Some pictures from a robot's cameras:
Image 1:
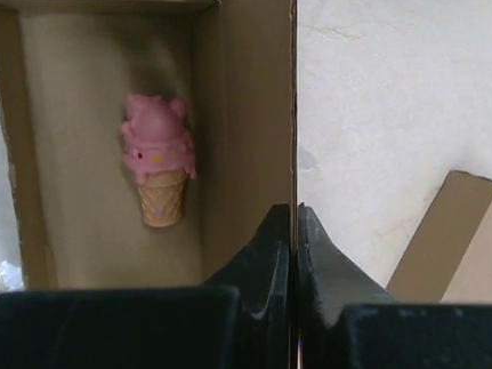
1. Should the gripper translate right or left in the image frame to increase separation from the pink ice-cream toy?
right
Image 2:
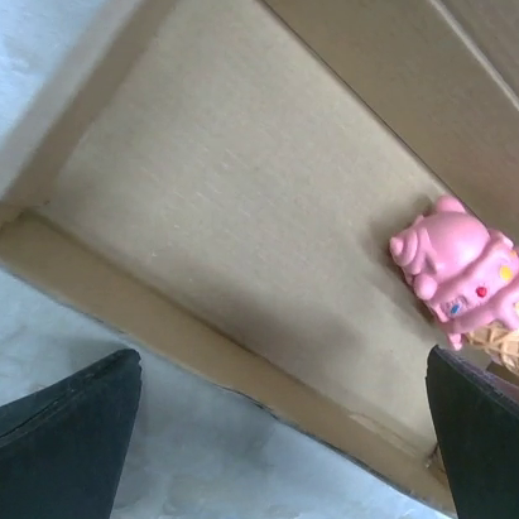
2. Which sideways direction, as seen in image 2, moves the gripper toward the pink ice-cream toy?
right
